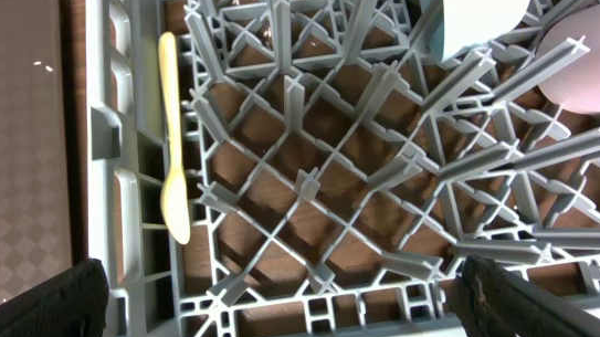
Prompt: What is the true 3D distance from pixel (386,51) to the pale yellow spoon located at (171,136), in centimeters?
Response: ~17.5 cm

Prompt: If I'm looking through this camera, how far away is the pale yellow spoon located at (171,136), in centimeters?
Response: ~25.1 cm

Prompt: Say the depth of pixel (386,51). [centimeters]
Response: ~28.0 cm

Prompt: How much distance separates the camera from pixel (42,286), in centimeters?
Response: ~7.7 cm

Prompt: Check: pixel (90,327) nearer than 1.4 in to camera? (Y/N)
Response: N

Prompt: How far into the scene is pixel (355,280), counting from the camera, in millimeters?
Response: ~263 mm

